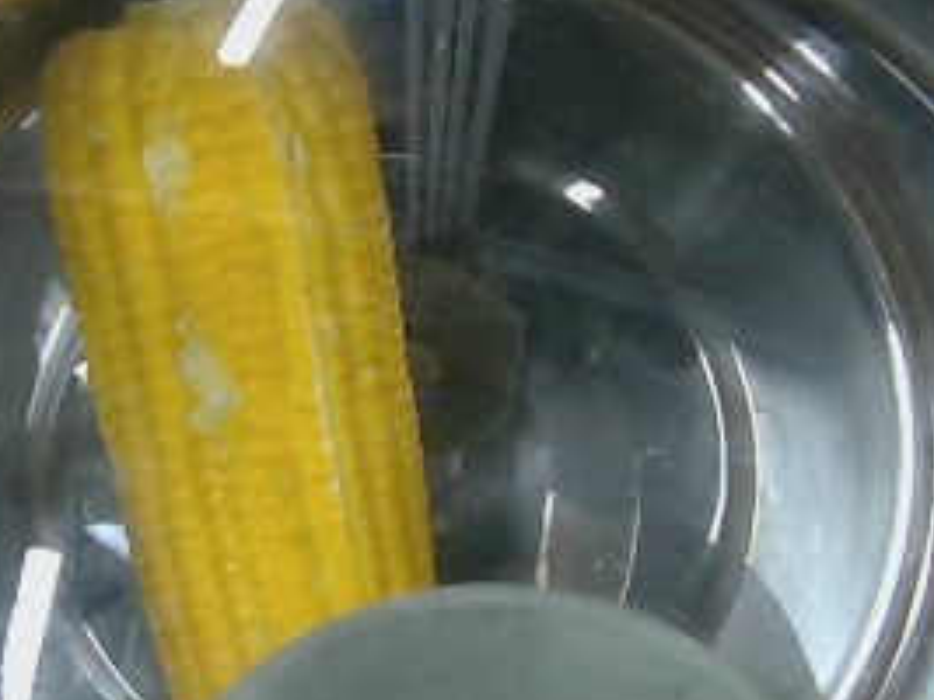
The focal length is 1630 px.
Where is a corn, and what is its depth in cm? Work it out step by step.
Pixel: (222, 222)
Edge pixels: (90, 374), (400, 317)
Apparent span = √((400 − 90)² + (374 − 317)²) = 315 px
Real span ≈ 4.8 cm
Distance from the camera = focal length × real span ÷ apparent span = 1630 × 4.8 ÷ 315 = 24.8 cm
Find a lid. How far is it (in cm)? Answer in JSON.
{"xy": [932, 306], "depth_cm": 24.3}
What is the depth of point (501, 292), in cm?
29.6
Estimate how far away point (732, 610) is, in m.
0.31
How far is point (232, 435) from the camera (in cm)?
24.5
